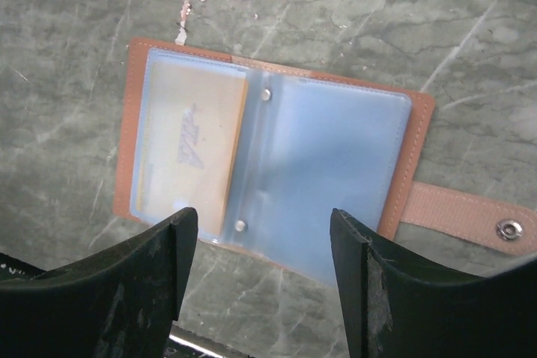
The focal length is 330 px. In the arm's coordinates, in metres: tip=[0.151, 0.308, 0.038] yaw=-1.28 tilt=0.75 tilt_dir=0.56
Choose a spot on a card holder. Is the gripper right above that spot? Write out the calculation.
Card holder: pixel (261, 142)
Spot straight below the gripper: (275, 207)
Error right in the picture: about -0.007 m
Error up in the picture: about 0.035 m
Picture right, in the arm's axes = (cos(yaw), sin(yaw)) = (cos(-1.28), sin(-1.28)) = (0.287, -0.958)
Picture up, in the arm's axes = (-sin(yaw), cos(yaw)) = (0.958, 0.287)
Move = error right * picture right + error up * picture up = -0.007 * (0.287, -0.958) + 0.035 * (0.958, 0.287) = (0.032, 0.017) m
Target = tip + move = (0.151, 0.308) + (0.032, 0.017) = (0.183, 0.325) m
Length of the move = sqrt(0.032^2 + 0.017^2) = 0.036 m
Lined up (within 0.02 m)? 0.036 >= 0.02, so no
